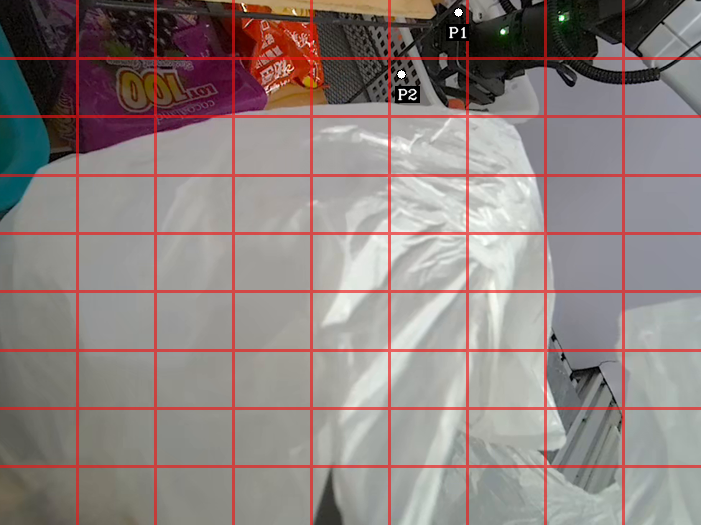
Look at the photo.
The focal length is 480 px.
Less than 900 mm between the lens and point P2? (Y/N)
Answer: Y.
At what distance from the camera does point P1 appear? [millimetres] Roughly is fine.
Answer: Approximately 486 mm.
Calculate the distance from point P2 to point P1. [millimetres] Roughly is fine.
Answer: Approximately 83 mm.
